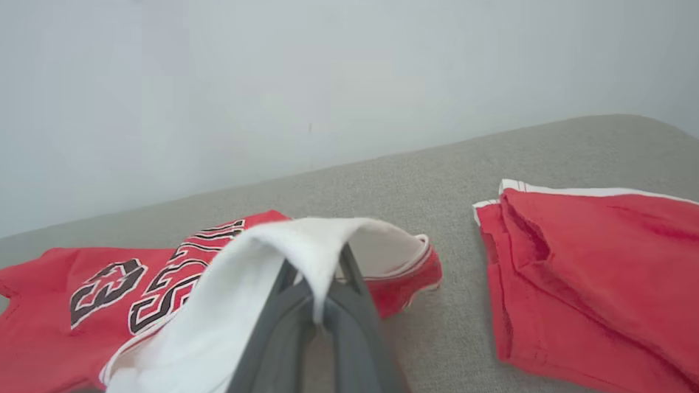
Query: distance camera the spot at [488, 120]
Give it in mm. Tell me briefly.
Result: The camera sees the spot at [488, 120] at a depth of 575 millimetres.
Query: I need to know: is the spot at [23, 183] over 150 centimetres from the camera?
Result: no
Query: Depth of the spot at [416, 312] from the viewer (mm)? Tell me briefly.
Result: Along the camera's viewing axis, the spot at [416, 312] is 250 millimetres out.
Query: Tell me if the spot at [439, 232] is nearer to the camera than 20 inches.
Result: yes
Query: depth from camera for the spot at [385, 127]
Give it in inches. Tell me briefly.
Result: The distance between the lens and the spot at [385, 127] is 22.8 inches.
